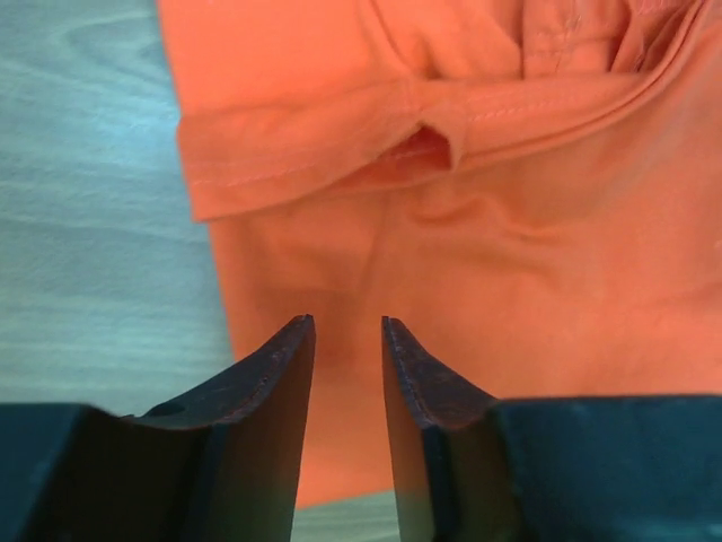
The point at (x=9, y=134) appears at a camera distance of 15.4 centimeters.
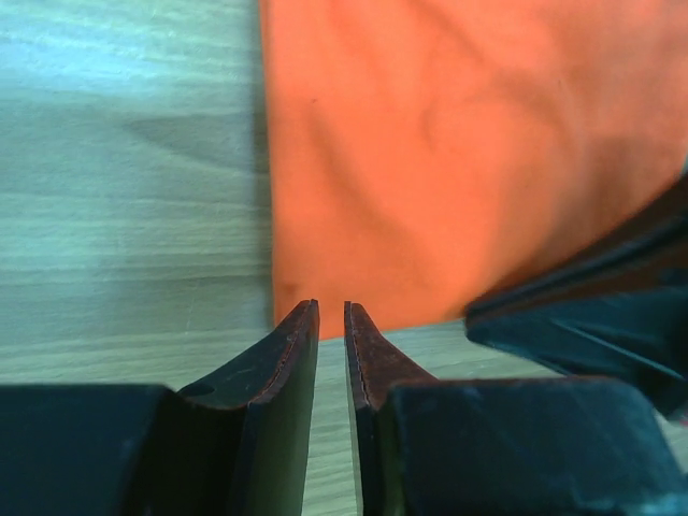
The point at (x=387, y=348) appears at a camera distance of 9.8 centimeters.
